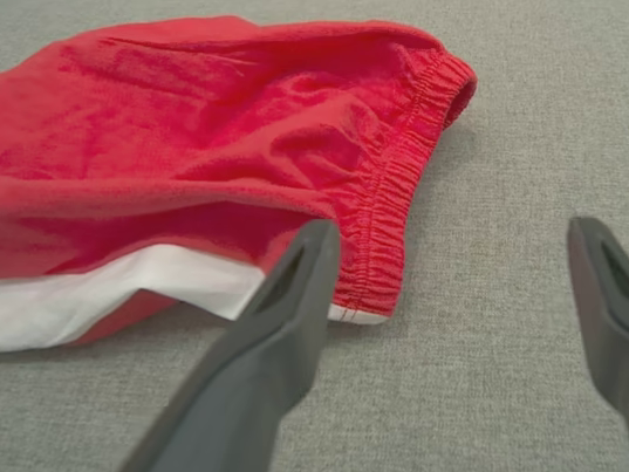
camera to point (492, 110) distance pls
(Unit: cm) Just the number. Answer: 29
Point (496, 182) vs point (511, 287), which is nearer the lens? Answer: point (511, 287)
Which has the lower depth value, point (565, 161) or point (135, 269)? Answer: point (135, 269)
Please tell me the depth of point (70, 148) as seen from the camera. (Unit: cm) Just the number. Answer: 26
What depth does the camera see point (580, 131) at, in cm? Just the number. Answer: 27
